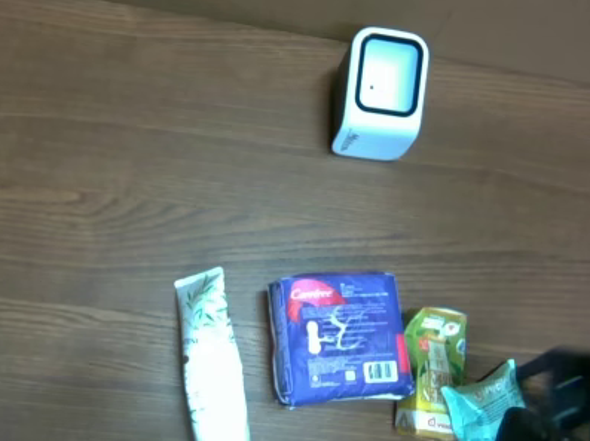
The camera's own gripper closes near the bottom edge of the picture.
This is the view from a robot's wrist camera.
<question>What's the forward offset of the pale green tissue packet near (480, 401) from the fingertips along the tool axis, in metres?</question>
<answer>0.283</answer>
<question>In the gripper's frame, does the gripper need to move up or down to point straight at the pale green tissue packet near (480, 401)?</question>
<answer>down</answer>
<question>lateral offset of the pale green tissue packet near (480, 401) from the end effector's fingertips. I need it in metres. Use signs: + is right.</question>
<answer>0.234</answer>
